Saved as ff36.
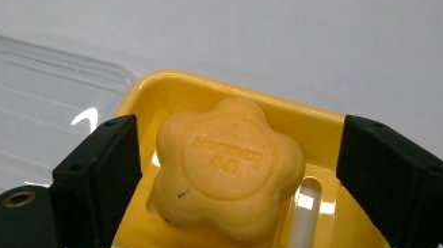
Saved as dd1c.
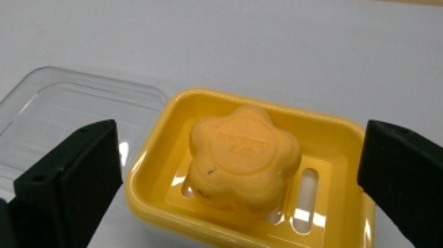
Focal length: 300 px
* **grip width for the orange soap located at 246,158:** 60 mm.
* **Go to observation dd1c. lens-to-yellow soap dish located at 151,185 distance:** 173 mm.
